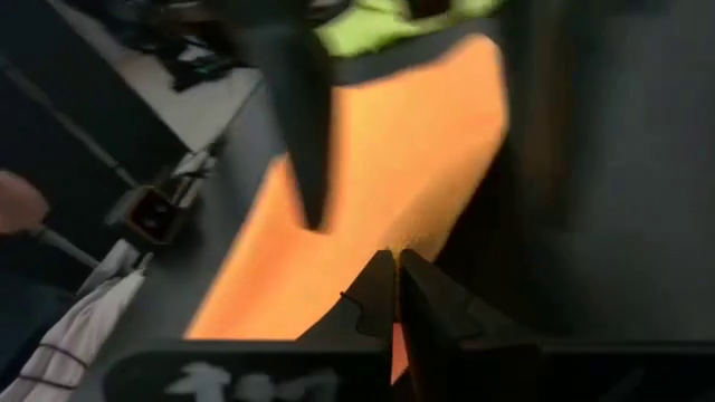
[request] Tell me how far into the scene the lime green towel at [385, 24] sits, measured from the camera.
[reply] Around 18 in
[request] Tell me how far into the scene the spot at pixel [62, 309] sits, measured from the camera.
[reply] Around 30 in
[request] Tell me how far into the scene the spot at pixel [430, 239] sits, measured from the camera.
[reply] Around 8 in
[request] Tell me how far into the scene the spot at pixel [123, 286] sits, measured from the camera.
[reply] Around 26 in
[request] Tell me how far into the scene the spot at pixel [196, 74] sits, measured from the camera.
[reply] Around 27 in
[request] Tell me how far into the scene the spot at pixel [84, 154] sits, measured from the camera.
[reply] Around 83 in
